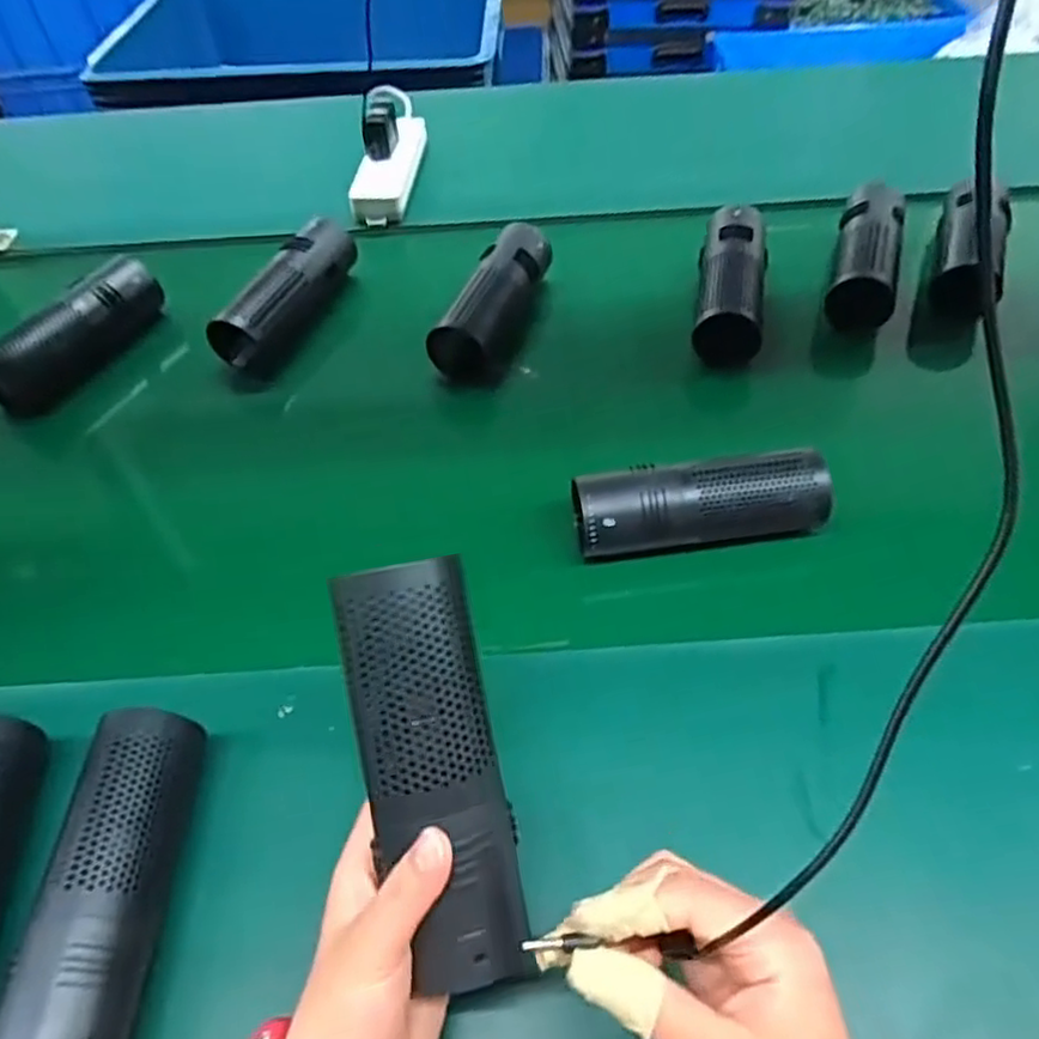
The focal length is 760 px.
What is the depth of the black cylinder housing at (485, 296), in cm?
66.7
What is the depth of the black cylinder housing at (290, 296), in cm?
68.2
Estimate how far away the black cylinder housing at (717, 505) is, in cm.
50.2
